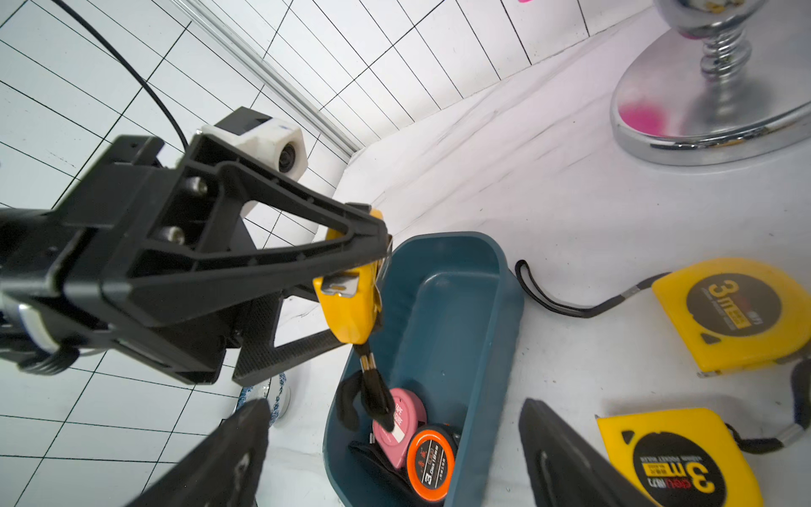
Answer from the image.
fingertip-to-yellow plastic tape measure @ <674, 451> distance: 17 centimeters
